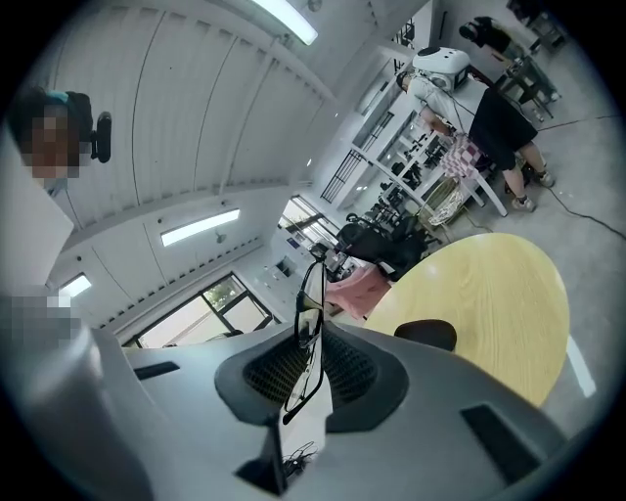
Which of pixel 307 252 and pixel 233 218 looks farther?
pixel 307 252

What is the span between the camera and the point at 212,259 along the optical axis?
2.928 metres

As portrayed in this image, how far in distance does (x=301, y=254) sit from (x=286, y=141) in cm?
323.6

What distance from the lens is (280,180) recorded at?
293.3cm

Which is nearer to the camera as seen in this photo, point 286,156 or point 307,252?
point 286,156

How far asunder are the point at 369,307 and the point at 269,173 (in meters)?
2.703

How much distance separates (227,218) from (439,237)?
9.998 feet

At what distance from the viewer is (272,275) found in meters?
3.166

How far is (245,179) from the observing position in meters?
2.175

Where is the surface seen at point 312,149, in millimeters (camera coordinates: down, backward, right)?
(-2233, -2932, -27)

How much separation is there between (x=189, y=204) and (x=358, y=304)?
2.321 meters

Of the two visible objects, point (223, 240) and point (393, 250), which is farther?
point (223, 240)

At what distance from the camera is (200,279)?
2.625 meters

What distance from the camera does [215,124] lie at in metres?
1.167

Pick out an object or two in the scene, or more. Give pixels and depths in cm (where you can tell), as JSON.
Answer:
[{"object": "case", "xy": [424, 334], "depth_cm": 24.6}, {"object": "glasses", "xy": [311, 312]}]

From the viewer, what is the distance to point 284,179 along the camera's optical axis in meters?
2.995

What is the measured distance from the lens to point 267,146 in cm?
200.9

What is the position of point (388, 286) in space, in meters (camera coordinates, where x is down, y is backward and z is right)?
(0.398, -1.465, 0.807)
